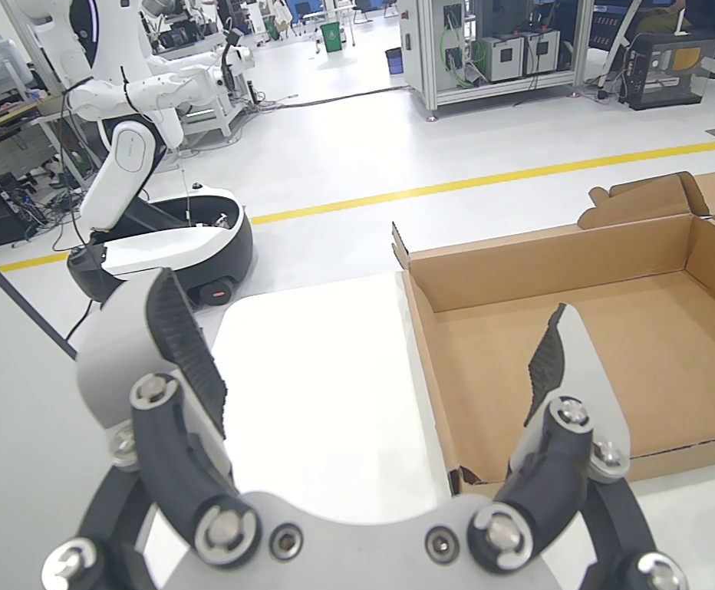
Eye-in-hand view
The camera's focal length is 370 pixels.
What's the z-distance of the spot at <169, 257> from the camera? 1365 millimeters
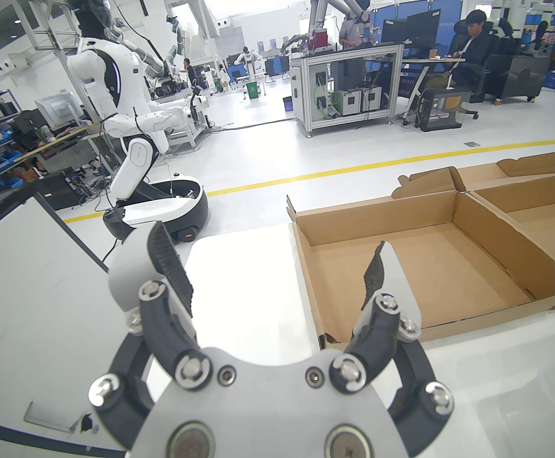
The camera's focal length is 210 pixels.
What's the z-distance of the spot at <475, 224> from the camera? 341 millimeters
